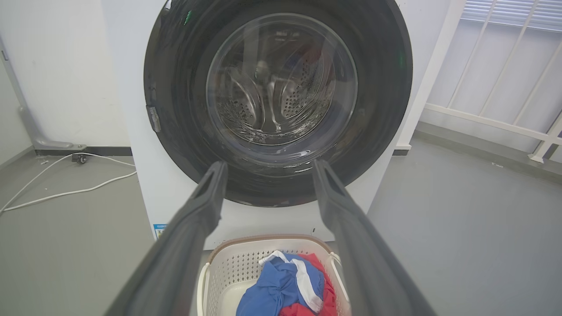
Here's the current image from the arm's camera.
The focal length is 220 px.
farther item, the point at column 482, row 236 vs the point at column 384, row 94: The point at column 482, row 236.
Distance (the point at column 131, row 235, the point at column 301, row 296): 565 mm.
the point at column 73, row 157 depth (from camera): 959 mm.
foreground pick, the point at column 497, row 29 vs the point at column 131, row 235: The point at column 131, row 235.
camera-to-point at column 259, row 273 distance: 571 mm.
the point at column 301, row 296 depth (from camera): 435 mm.
